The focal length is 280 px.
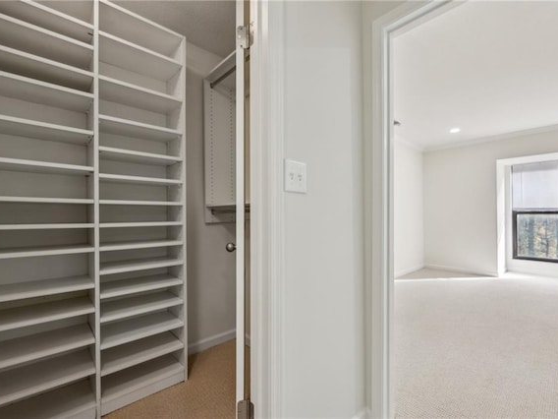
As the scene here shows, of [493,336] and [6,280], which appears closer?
[6,280]

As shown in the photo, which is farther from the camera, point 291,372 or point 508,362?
point 508,362

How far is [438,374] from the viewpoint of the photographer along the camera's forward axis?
6.37 ft

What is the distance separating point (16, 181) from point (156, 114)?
3.05 ft

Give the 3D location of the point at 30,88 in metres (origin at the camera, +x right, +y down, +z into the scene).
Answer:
(-1.28, -0.62, 1.51)

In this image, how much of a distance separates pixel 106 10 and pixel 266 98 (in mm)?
1312

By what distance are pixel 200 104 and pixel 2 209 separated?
4.72 ft

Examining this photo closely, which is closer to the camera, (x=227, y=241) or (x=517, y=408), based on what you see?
(x=517, y=408)

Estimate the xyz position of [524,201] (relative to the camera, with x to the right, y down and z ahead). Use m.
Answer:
(4.19, -0.14, 4.72)

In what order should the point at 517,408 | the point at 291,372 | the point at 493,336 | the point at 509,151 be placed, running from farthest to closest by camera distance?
the point at 509,151 → the point at 493,336 → the point at 517,408 → the point at 291,372

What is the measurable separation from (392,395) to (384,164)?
1143mm

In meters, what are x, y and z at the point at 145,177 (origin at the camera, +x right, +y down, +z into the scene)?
(-0.87, -0.21, 1.89)

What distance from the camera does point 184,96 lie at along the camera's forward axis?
6.20 feet

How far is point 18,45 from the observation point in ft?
5.20

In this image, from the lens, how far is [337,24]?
134 centimetres

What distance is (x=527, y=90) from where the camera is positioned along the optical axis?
3033 millimetres

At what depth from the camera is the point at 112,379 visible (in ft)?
5.90

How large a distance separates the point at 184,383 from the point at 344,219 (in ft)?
4.99

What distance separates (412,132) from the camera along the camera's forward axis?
15.2ft

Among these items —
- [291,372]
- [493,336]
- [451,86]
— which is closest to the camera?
[291,372]

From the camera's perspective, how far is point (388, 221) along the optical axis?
1.37m

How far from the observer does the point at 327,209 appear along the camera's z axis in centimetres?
128

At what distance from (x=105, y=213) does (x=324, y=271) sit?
153 cm
